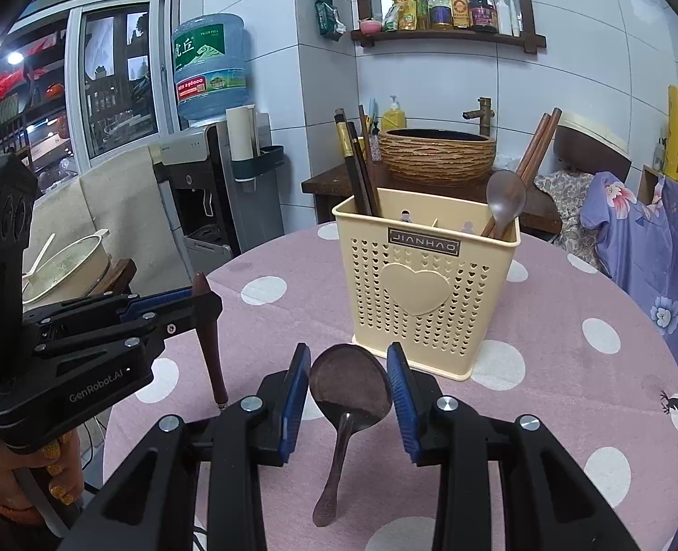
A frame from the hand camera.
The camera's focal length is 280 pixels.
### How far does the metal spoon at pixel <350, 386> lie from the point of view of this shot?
I'd say 4.3 inches.

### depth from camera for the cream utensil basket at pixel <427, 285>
The cream utensil basket at pixel <427, 285> sits about 8.1 inches away.

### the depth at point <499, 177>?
I'd estimate 7.2 inches.

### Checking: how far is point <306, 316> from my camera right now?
Roughly 13.7 inches from the viewpoint.

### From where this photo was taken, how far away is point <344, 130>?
The camera is 8.8 inches from point <344, 130>.

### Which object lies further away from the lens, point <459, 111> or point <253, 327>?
Point <459, 111> is further.

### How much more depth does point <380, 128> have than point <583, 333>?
Roughly 30.4 inches.

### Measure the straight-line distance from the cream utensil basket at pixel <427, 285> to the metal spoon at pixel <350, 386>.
The distance is about 4.8 inches.

